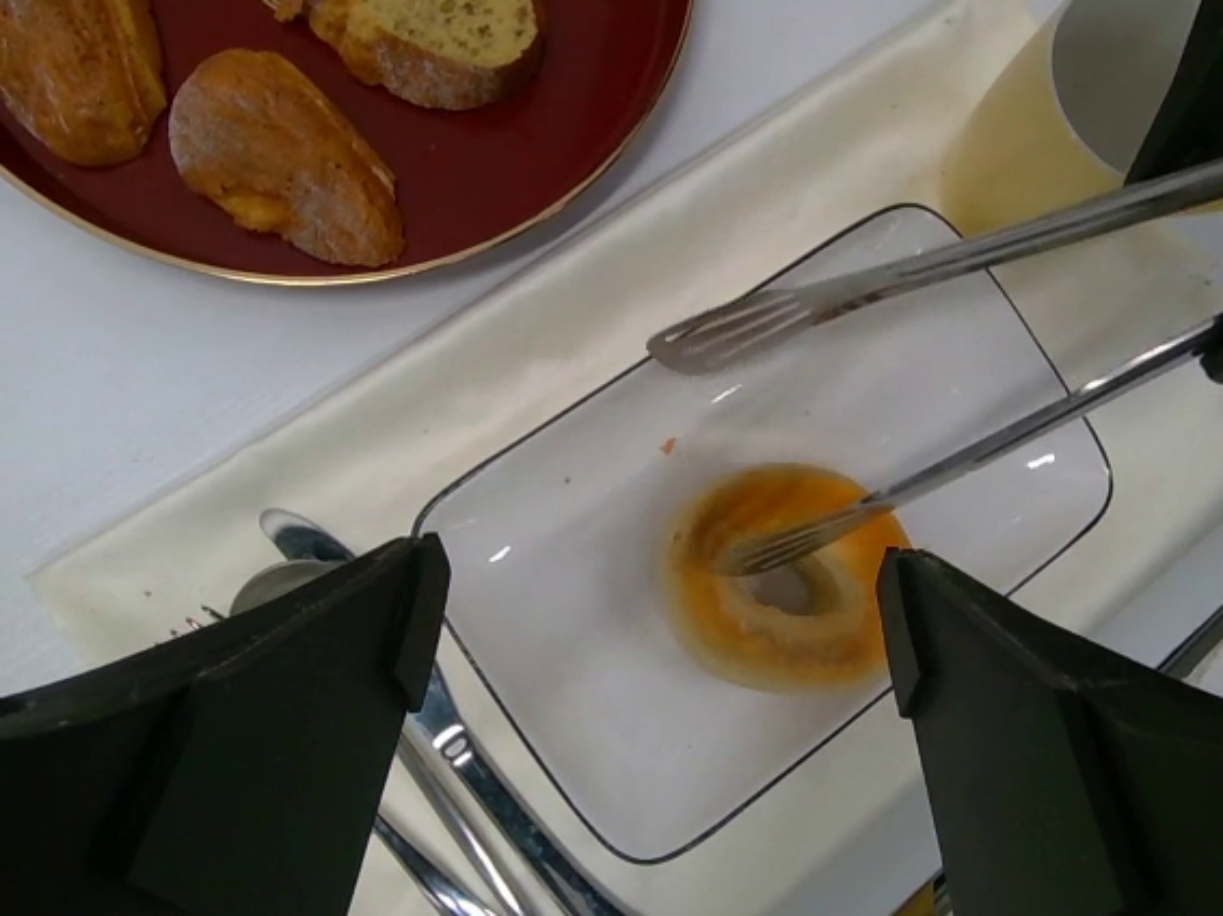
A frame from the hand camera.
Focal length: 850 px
Input: Suppose a toy car drives from the cream cloth at pixel 852,147 straight to the photo's left side. Does it have to cross the middle of the photo?
A: yes B: no
Output: A
Input: Would swinging the camera left bring the cream cloth at pixel 852,147 closer to the middle of the image?
A: yes B: no
Output: B
Input: To spot the bread at pixel 262,143 near the beginning of an edge-to-edge sweep of the photo, should the sweep begin at the right or left edge?
A: right B: left
Output: B
